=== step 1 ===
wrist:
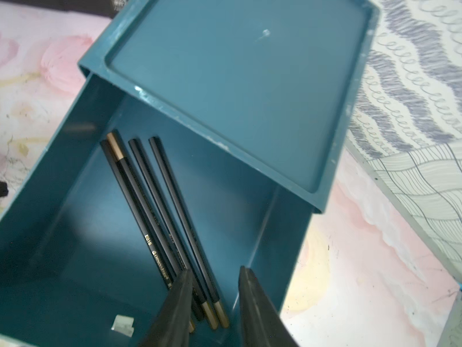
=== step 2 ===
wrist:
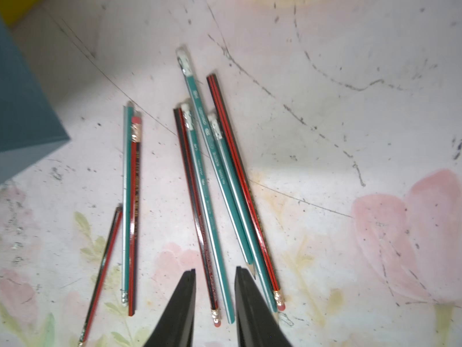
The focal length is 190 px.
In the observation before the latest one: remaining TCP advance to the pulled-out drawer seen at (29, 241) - 1.7 in.
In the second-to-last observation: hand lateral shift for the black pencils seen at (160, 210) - 1.9 in to the left.
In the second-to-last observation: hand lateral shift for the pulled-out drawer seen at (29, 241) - 5.4 in to the left.
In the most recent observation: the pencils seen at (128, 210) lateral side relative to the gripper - Left.
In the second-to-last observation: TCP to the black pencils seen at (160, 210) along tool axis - 3.2 in.
